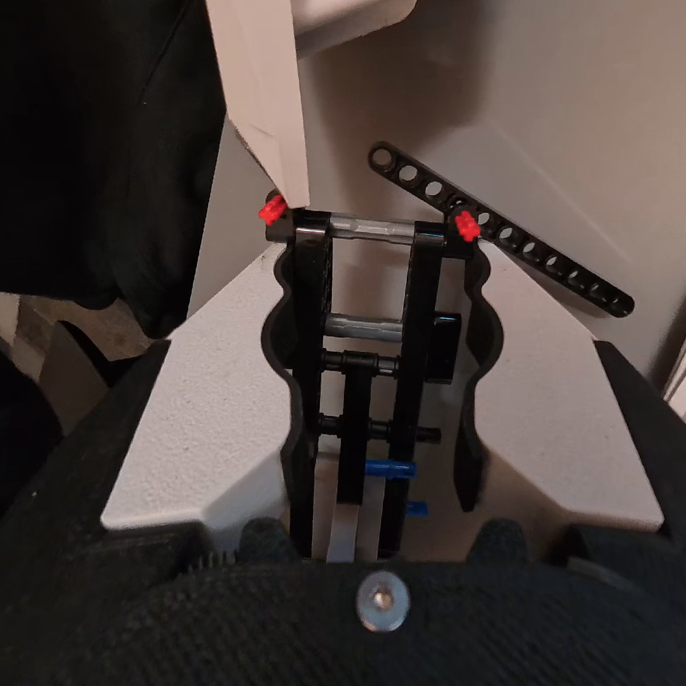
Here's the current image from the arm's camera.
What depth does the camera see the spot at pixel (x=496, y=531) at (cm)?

6.2 centimeters

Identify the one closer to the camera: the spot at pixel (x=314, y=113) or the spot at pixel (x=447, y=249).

the spot at pixel (x=447, y=249)

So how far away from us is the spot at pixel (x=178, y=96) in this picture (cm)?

25.8 centimeters

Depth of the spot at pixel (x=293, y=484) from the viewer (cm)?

8.0 centimeters

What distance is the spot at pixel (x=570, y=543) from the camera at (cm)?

6.4 centimeters

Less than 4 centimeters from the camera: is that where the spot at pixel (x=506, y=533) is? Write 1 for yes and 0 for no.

0

